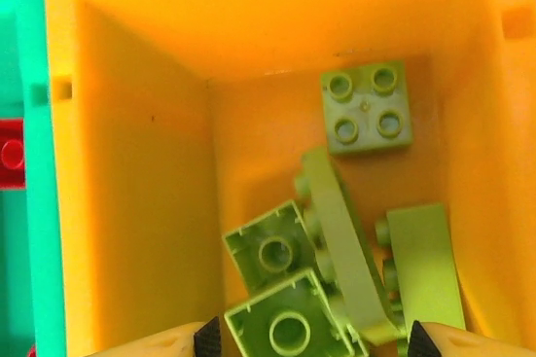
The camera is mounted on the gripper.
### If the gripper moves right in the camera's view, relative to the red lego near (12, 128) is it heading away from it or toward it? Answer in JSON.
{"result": "away from it"}

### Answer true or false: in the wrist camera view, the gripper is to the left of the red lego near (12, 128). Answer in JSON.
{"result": "false"}

